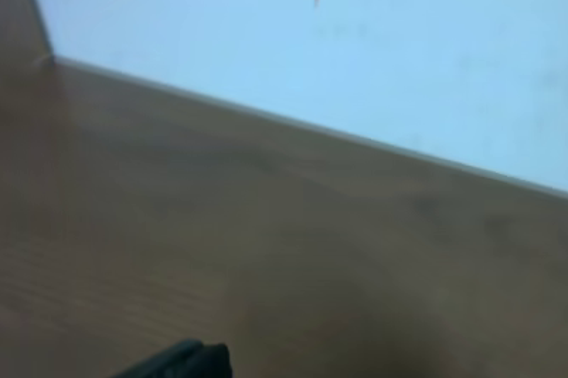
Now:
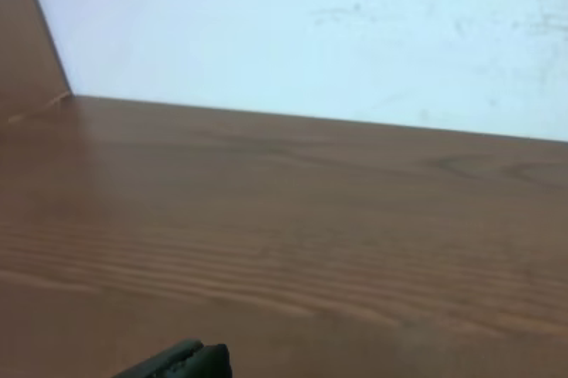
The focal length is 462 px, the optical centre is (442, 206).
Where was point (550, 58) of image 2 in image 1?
[549, 111]
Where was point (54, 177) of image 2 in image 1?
[27, 170]
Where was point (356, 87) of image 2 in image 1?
[349, 102]
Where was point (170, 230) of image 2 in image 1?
[139, 257]
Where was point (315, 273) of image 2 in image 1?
[274, 332]
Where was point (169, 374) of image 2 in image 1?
on the gripper
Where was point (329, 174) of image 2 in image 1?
[307, 203]
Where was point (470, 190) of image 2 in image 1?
[443, 243]
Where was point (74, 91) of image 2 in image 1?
[56, 52]
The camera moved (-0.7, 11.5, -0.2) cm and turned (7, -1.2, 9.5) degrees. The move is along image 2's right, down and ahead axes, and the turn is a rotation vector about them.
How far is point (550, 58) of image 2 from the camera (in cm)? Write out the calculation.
In image 1: (549, 111)
Lens distortion: small
Without the rotation = (549, 111) rotated by (-7, 1.2, -9.5) degrees = (545, 151)
Parallax in y = 151 - 58 = 93 px
Pixels from centre = 151 - 206 = -55 px
Depth = (focal length * move down - pixels from centre * move ahead) / parallax = (462 * 11.5 - (-55) * (-0.2)) / 93 = (5313 - 11) / 93 = 5302 / 93 = 57.0 cm
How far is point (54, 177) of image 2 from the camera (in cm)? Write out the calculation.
In image 1: (27, 170)
Lens distortion: too large to triangulate
Depth: about 45.1 cm
